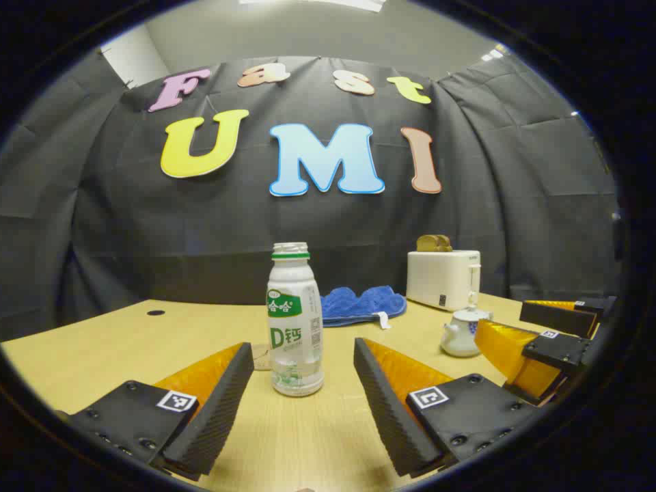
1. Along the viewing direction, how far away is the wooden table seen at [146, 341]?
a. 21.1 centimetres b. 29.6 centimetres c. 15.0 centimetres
b. 29.6 centimetres
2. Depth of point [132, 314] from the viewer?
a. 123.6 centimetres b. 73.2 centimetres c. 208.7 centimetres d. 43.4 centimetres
d. 43.4 centimetres
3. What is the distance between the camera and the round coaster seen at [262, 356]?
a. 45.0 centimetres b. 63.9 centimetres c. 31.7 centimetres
c. 31.7 centimetres
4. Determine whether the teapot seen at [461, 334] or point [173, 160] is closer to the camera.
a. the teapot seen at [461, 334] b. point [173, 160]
a. the teapot seen at [461, 334]
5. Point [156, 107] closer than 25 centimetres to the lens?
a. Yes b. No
b. No
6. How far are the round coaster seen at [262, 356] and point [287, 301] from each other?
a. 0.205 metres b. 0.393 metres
a. 0.205 metres
